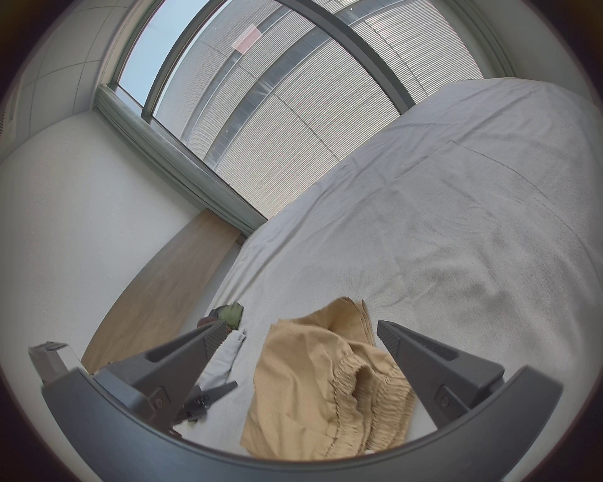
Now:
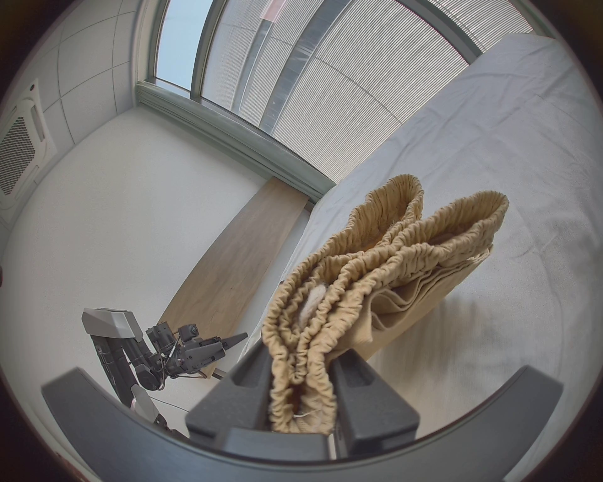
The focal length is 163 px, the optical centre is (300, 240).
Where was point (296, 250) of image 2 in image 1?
[222, 286]
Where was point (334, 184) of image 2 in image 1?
[265, 221]
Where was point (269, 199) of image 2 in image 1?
[199, 231]
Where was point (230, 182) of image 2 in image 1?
[163, 210]
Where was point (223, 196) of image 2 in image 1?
[153, 224]
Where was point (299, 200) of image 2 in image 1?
[230, 234]
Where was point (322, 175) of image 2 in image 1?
[255, 212]
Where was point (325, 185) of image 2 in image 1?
[256, 222]
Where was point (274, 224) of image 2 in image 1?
[202, 258]
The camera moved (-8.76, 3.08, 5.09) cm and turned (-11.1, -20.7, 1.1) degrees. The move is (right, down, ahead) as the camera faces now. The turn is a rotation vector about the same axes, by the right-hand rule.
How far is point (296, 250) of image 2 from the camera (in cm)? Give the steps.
Match in image 1: (222, 286)
Lens distortion: too large to triangulate
Estimated depth ~ 104.7 cm
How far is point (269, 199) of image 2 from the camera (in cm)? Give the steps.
Match in image 1: (199, 231)
Lens distortion: too large to triangulate
Estimated depth ~ 128.3 cm
